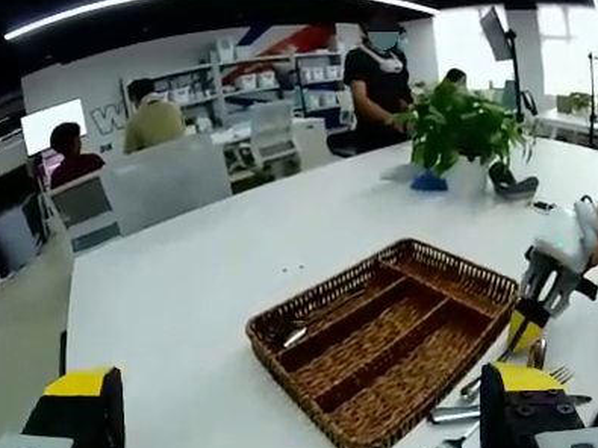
How far is the white table at (x=200, y=273) from me, looking through this camera? Measure in centimeters.
64.8
Can you measure the potted plant at (x=460, y=129) to point (x=513, y=350)? Measure in centimeters.
59.8
camera to the potted plant at (x=460, y=129) distance pls
Measure in centimeters.
73.9
I'd like to know which is nearer the camera: point (x=158, y=338) or point (x=345, y=447).
point (x=345, y=447)
Estimate the camera's range to point (x=96, y=324). Measure in centimeters.
49.8
Please report the distance between the lens and point (x=513, y=350). Measure in centimeters.
33.3
